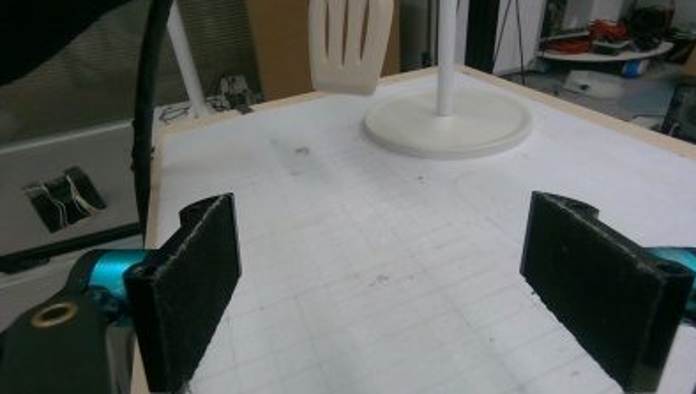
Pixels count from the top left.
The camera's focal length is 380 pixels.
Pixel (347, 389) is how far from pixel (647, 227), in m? About 0.257 metres.
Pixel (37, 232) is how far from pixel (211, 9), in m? About 1.464 metres.
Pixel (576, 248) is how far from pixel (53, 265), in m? About 1.649 metres.
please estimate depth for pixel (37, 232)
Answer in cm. Roughly 150.2 centimetres.
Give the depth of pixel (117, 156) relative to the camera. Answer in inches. Pixel (117, 156) sits about 81.7 inches away.
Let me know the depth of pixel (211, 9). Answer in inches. 85.7 inches from the camera.
